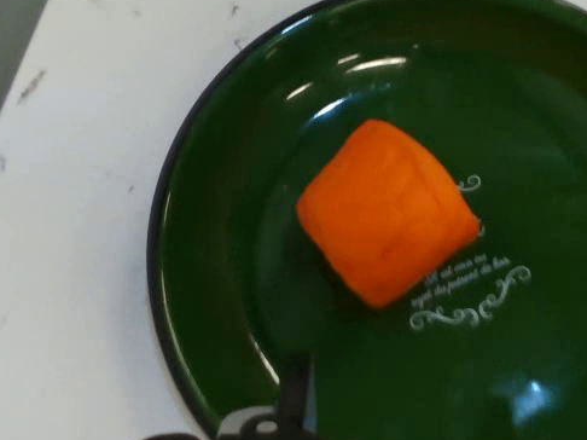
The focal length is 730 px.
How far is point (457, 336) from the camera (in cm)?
29.0
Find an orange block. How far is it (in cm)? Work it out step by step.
Position in the image: (384, 212)
Endpoints: (338, 152), (430, 271)
Apparent size = √((430 - 338)² + (271 - 152)²) = 150 px
Actual size ≈ 5.5 cm
Depth = focal length × actual size / apparent size = 730 × 5.5 / 150 = 26.8 cm
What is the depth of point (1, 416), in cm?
29.5
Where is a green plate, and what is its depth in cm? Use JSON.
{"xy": [495, 376], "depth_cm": 28.4}
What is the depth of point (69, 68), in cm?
34.5
